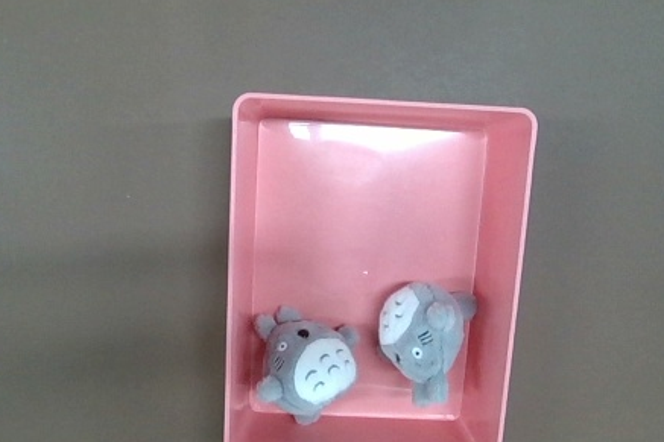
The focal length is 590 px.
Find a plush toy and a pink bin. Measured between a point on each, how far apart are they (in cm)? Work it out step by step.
Plush toy: at (310, 363), depth ≈ 52.8 cm
Pink bin: at (365, 196), depth ≈ 57.1 cm
Offset in the image plane ≈ 16.3 cm
Depth offset = 57.1 − 52.8 = 4.3 cm
Straight-line distance = √(offset in the image plane² + depth offset²) = √(16.3² + 4.3²) = 16.9 cm
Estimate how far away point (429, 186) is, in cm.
56.9
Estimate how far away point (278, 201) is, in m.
0.572
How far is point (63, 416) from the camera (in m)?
0.605
